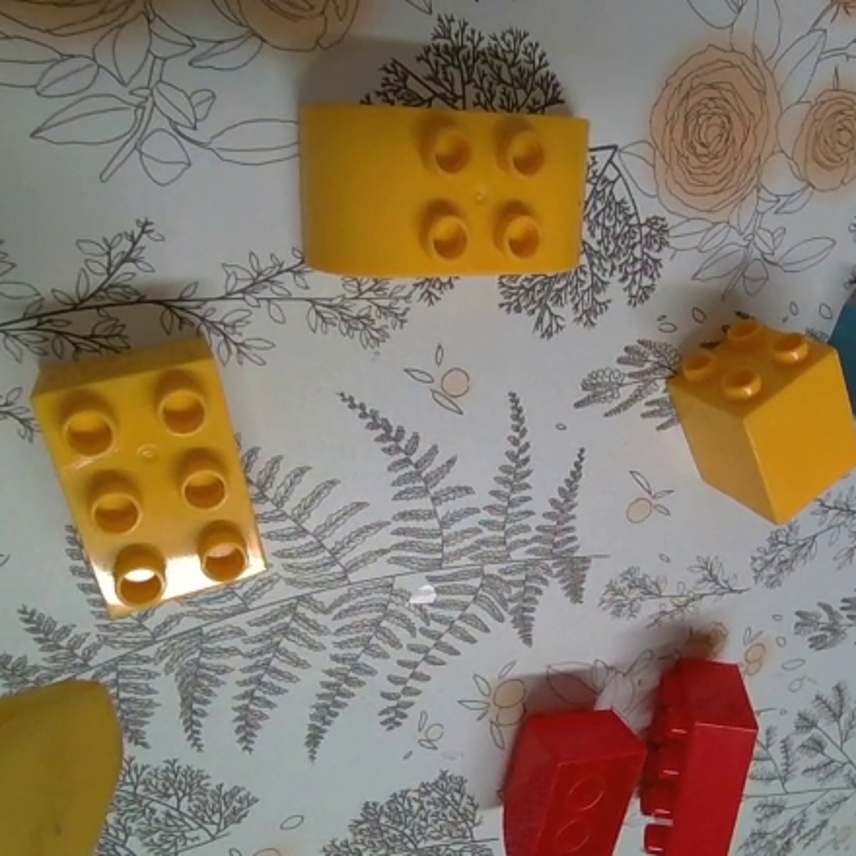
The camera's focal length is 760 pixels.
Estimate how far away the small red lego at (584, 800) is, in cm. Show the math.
Actual span ≈ 3.8 cm
Edge pixels: (504, 800), (631, 800)
Span in the image = 631 − 504 = 127 px
Distance = focal length × actual span ÷ span in the image = 760 × 3.8 ÷ 127 = 22.7 cm
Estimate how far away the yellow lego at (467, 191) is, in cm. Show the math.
Actual span ≈ 5.8 cm
Edge pixels: (302, 191), (582, 191)
Span in the image = 582 − 302 = 280 px
Distance = focal length × actual span ÷ span in the image = 760 × 5.8 ÷ 280 = 15.7 cm
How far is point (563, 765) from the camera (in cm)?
21.1
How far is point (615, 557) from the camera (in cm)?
22.4
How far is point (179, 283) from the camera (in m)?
0.151
